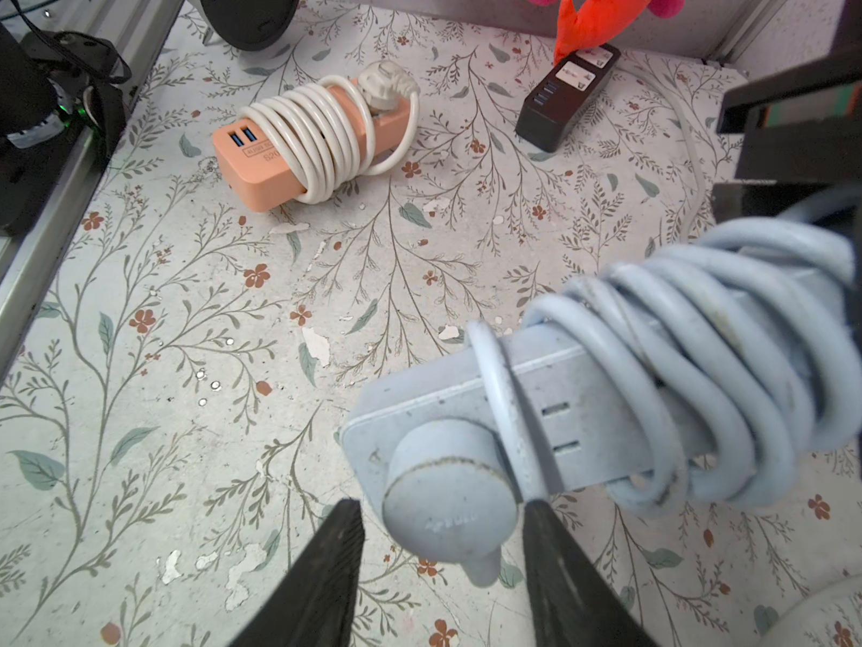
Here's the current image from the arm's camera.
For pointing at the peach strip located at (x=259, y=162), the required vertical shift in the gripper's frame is up.
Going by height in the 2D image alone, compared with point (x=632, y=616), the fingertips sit higher.
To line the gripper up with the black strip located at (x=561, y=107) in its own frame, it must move 10.2 cm up.
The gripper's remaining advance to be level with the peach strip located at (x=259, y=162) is 20.8 cm.
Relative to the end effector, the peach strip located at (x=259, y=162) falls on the left.
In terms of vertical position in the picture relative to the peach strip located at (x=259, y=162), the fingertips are further down.
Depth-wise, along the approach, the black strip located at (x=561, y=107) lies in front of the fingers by 35.0 cm.
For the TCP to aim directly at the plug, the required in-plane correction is 0.1 cm right and 1.2 cm up.
